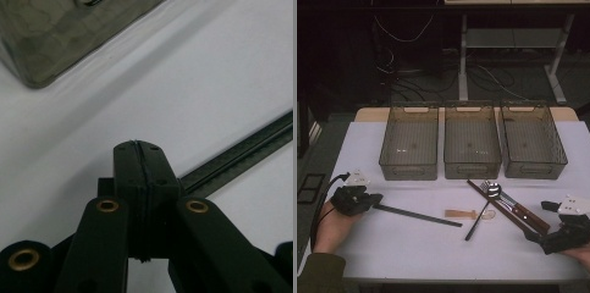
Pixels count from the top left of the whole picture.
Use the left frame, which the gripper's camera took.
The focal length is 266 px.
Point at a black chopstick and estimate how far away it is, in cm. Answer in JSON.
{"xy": [277, 122], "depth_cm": 13.4}
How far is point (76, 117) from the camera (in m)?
0.135
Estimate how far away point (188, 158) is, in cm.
12.6
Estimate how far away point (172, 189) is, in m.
0.071
